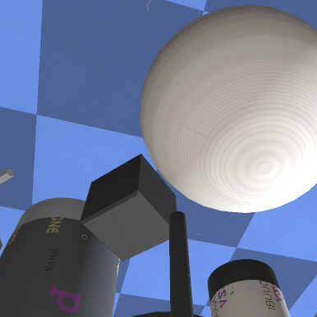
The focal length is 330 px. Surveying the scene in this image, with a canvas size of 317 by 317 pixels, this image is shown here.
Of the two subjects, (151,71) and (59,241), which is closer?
(151,71)

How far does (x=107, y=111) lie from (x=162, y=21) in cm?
4.5

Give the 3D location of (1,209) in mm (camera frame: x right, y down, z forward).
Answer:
(-85, 27, 178)

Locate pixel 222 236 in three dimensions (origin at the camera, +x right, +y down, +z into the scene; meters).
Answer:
(0.037, 0.045, 0.189)

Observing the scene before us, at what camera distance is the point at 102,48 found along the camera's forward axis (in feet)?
0.433

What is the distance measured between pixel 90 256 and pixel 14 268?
32 mm

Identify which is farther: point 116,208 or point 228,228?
point 228,228

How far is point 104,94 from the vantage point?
14.2 cm

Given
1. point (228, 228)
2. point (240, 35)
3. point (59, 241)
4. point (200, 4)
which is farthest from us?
point (228, 228)

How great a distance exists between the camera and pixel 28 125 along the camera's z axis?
15.1cm

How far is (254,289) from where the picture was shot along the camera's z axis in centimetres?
18.1

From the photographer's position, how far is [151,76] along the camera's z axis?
0.097m

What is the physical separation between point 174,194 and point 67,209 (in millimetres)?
55

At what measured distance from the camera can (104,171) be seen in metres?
0.164

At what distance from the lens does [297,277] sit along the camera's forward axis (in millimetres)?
208

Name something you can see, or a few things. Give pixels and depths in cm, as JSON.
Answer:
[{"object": "ball", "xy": [245, 108], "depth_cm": 7.8}, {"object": "block", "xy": [130, 208], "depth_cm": 13.7}]

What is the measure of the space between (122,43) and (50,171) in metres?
0.074

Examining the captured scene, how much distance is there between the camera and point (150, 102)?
0.095 metres
